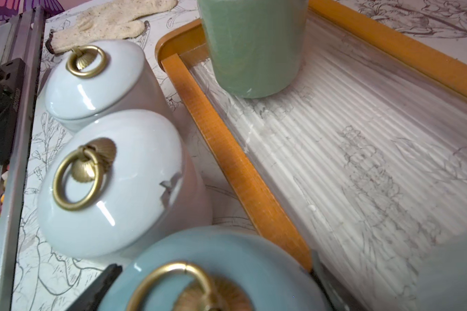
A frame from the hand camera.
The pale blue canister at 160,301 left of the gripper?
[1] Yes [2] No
[1]
